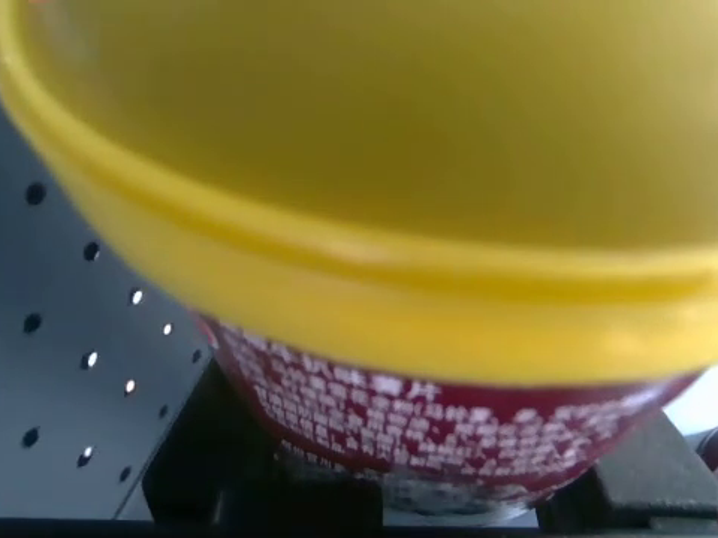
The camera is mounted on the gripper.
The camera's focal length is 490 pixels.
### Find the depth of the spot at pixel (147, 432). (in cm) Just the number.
19.0

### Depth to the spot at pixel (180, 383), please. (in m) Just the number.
0.200

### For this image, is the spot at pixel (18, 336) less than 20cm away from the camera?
yes

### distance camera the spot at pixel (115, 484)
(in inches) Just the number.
7.0

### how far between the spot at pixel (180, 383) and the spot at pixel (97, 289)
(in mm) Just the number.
65

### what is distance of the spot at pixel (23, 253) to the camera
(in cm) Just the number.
12.4

